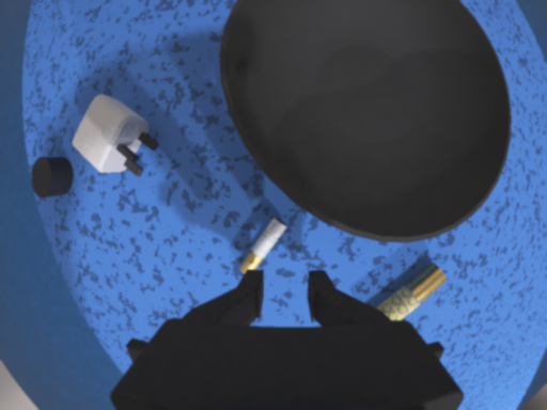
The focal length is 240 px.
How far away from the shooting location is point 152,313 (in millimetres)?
179

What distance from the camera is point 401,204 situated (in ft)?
0.437

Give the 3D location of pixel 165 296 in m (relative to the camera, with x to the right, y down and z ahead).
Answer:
(-0.090, 0.075, 0.176)

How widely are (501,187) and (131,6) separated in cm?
38.9

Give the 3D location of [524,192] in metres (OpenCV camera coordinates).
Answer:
(0.269, -0.013, 0.158)

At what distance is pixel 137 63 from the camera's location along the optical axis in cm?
15.1

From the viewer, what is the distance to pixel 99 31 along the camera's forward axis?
14.5 centimetres

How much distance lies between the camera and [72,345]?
1.044 metres

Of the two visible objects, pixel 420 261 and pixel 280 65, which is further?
pixel 420 261

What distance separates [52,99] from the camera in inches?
6.04

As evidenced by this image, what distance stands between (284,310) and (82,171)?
0.207 m

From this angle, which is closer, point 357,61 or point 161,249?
point 357,61

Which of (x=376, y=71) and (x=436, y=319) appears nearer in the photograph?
(x=376, y=71)

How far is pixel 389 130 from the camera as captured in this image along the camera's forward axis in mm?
152

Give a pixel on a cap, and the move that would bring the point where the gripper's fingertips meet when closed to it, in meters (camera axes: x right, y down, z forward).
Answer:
(51,176), offset (-0.187, -0.069, 0.002)

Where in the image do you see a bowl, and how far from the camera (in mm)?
(370, 110), 150 mm

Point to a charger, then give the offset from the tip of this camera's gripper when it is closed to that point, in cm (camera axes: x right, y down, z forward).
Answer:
(112,136), offset (-10.8, -8.9, -1.1)

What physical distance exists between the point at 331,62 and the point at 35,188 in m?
0.263

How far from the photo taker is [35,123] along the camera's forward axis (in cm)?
15.7

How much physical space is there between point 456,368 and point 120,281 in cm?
38.7

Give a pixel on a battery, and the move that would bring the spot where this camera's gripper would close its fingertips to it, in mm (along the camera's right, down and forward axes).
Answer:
(263, 245), offset (-14, -19, 23)
